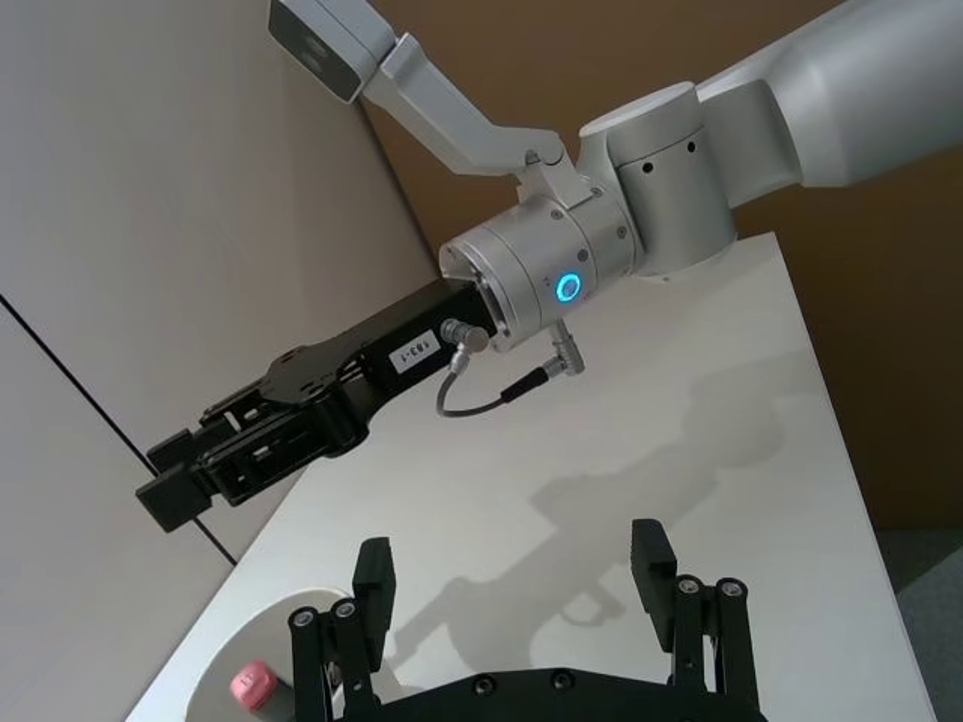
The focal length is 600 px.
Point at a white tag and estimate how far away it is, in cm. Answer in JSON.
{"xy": [407, 357], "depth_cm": 24.9}
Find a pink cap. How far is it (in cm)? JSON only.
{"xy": [252, 685], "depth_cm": 27.1}
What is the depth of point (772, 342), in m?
0.536
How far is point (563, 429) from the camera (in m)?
0.535
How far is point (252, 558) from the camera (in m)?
0.538
